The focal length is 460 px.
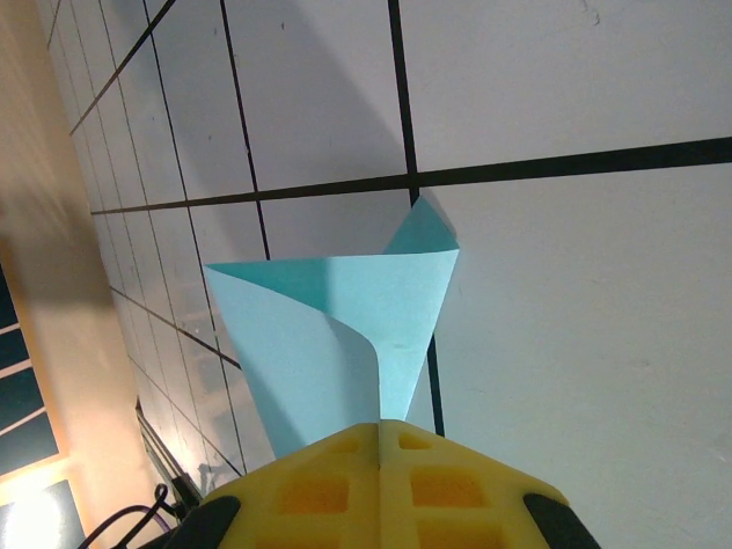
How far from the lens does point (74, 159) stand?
0.644m

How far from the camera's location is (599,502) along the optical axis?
0.343ft

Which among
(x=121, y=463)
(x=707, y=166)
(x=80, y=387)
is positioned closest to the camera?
(x=707, y=166)

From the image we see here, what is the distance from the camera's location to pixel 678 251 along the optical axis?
80 millimetres

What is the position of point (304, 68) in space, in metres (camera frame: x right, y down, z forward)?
(-0.021, -0.069, 0.154)

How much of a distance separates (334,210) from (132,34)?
22.6 cm

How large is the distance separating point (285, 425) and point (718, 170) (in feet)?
0.436

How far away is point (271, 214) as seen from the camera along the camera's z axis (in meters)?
0.198

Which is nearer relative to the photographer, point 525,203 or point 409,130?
point 525,203

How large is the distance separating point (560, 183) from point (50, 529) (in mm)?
854

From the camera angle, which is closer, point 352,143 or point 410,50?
point 410,50

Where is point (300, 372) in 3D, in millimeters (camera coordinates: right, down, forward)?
(-20, 30, 139)

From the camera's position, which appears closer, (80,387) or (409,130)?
(409,130)

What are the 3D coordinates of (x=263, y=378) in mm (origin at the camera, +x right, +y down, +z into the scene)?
(-33, 34, 148)

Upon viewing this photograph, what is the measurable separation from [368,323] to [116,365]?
700mm

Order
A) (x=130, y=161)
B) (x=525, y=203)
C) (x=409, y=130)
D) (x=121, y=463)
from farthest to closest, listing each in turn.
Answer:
(x=121, y=463)
(x=130, y=161)
(x=409, y=130)
(x=525, y=203)

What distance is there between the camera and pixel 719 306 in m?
0.077

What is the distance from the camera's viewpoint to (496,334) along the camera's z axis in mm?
117

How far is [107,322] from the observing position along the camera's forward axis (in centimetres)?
68.7

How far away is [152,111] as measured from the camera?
293mm

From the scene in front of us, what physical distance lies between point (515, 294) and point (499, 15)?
0.061 metres

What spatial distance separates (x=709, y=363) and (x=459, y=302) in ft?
0.187

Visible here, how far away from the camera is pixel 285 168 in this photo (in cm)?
17.9
